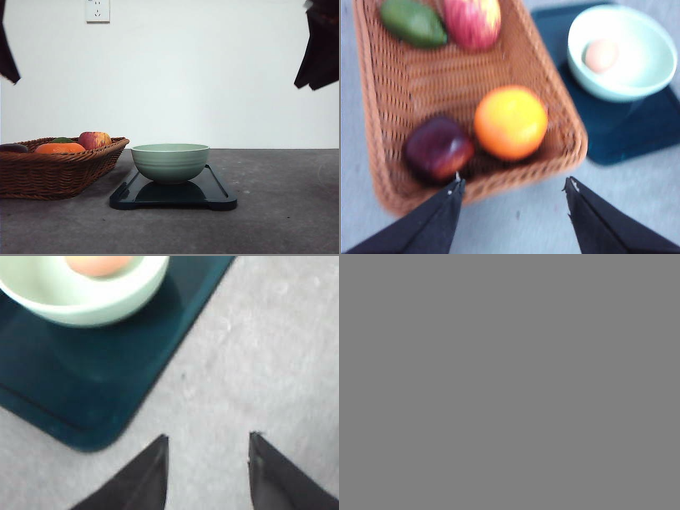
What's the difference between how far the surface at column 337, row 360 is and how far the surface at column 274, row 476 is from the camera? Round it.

The surface at column 337, row 360 is farther by 19 centimeters.

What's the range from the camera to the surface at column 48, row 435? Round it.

29 centimeters or so.

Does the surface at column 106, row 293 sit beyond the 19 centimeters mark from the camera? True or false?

True

